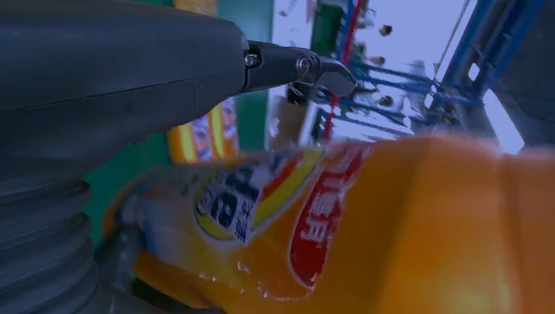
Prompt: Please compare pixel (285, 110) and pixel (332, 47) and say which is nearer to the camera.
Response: Pixel (285, 110).

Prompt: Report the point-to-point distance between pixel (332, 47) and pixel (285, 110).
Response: 1.42 meters.

